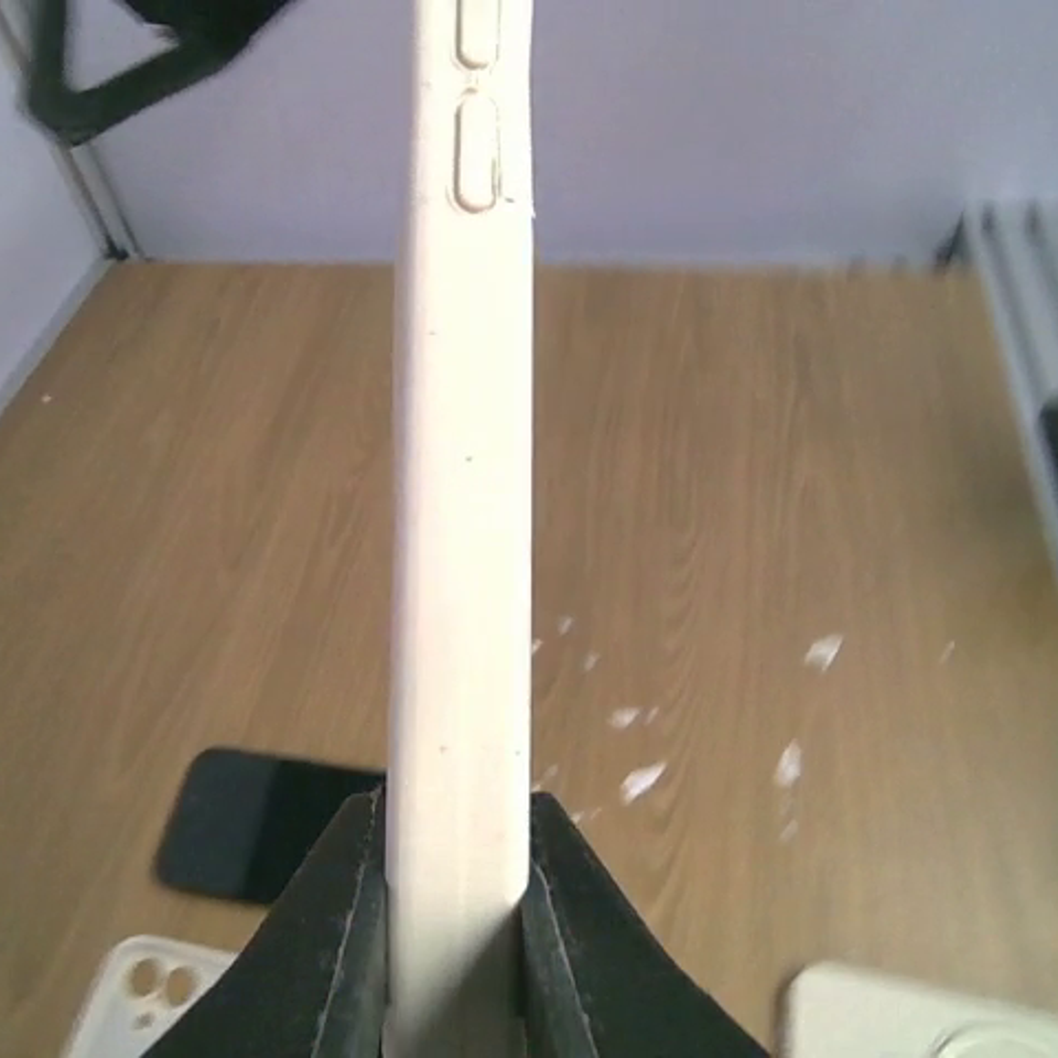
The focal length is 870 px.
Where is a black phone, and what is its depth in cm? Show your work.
Pixel: (247, 816)
Opposite edges: (257, 902), (279, 756)
Size in pixels = √((279 - 257)² + (902 - 756)²) = 148 px
Physical size ≈ 6.9 cm
Depth = focal length · physical size / size in pixels = 870 · 6.9 / 148 = 40.6 cm
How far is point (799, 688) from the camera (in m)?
0.432
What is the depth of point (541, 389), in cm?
59.3
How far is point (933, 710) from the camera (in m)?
0.416
